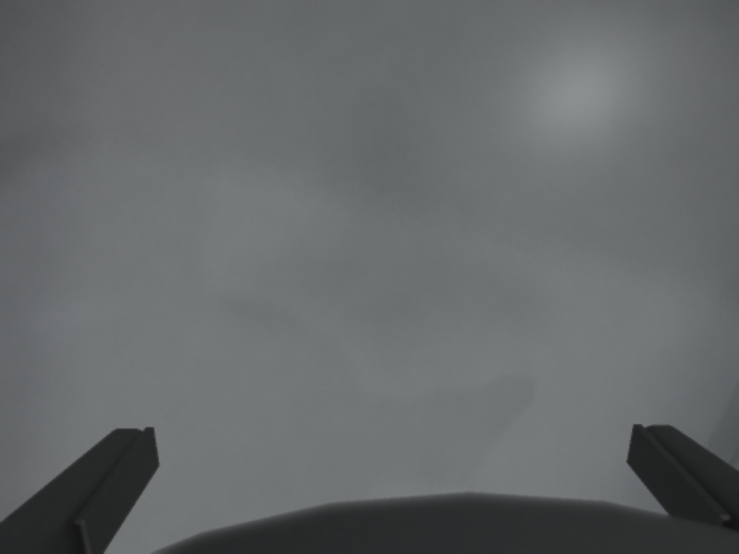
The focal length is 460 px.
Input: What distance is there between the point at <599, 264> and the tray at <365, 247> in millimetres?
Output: Approx. 62 mm.
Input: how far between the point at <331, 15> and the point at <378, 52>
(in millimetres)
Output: Approx. 14 mm.
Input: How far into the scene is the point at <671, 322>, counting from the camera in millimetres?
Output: Approx. 126 mm.
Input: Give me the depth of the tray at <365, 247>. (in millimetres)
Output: Approx. 123 mm.
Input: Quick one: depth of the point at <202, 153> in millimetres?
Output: Approx. 118 mm.
